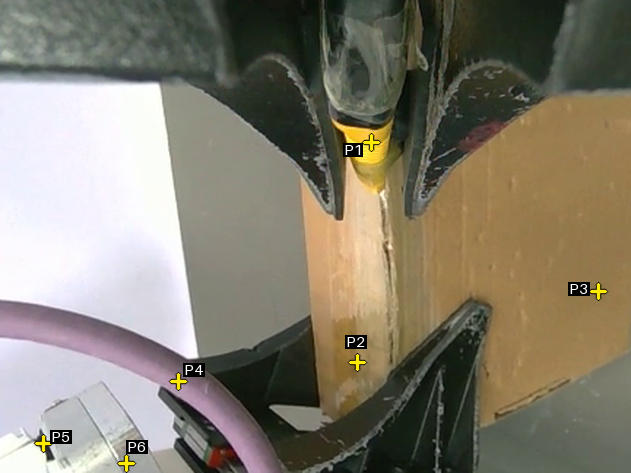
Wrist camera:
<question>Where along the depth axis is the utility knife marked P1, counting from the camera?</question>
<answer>~11.0 cm</answer>
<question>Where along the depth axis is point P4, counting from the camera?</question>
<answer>~10.8 cm</answer>
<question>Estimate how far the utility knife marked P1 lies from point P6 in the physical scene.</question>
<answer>~13.3 cm</answer>
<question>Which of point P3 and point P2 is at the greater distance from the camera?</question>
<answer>Point P3</answer>
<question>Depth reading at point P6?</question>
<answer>~17.9 cm</answer>
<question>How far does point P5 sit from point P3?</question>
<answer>~27.2 cm</answer>
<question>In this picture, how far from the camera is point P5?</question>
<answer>~19.5 cm</answer>
